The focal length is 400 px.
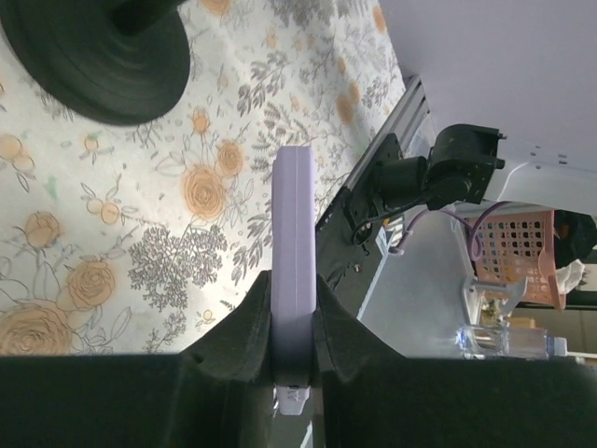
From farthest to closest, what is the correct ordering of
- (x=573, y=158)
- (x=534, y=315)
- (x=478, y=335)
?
1. (x=534, y=315)
2. (x=478, y=335)
3. (x=573, y=158)

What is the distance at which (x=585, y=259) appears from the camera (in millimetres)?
905

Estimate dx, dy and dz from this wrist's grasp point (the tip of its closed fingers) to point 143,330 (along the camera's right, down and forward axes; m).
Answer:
(-0.096, 0.047, 0.103)

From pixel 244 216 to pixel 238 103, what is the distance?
0.317ft

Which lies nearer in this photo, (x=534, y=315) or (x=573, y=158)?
(x=573, y=158)

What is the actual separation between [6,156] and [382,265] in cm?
43.5

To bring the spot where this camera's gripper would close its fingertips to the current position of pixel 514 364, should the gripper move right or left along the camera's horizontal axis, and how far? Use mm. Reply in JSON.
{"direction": "right", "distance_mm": 20}

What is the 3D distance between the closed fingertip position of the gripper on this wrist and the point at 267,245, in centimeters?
20.8

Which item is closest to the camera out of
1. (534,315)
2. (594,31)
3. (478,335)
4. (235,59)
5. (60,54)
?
(60,54)

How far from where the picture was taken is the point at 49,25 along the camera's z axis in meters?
0.21

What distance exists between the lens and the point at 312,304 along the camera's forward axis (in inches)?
4.09

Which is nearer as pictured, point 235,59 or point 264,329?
point 264,329

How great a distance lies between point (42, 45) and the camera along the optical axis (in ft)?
0.67

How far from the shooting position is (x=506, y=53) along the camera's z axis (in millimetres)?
665

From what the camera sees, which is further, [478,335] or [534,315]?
[534,315]

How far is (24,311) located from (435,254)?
653 mm

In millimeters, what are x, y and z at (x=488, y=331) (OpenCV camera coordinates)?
(378, 215, 789)

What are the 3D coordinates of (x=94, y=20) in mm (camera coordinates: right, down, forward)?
(-115, -114, 225)

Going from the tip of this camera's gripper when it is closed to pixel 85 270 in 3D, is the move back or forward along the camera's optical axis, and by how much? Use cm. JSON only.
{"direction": "forward", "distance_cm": 7.7}

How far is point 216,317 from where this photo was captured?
302 mm

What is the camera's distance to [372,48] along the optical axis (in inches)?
22.99

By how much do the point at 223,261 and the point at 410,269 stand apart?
39.1 cm

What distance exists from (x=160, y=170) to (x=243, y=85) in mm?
123

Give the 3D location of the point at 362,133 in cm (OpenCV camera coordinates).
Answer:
(8.5, -11.9, 53.2)

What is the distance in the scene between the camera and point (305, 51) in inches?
17.16

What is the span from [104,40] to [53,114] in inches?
2.00

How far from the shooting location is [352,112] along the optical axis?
51.4 centimetres
